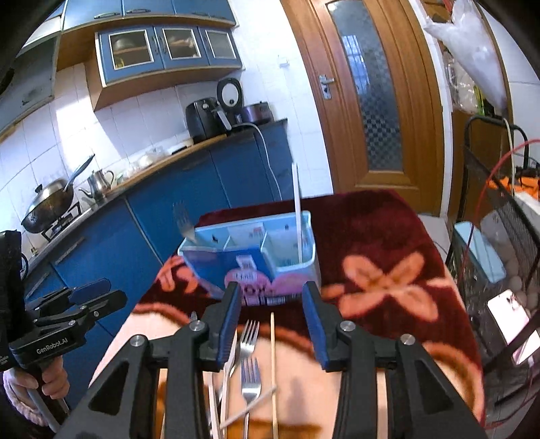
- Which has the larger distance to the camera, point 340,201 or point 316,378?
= point 340,201
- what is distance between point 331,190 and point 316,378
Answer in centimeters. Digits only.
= 153.5
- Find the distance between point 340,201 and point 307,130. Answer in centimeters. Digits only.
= 112.5
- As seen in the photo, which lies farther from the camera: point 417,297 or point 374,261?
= point 374,261
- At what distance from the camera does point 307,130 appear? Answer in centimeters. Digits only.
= 137.0
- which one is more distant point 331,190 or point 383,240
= point 331,190
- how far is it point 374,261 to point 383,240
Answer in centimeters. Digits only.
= 5.5
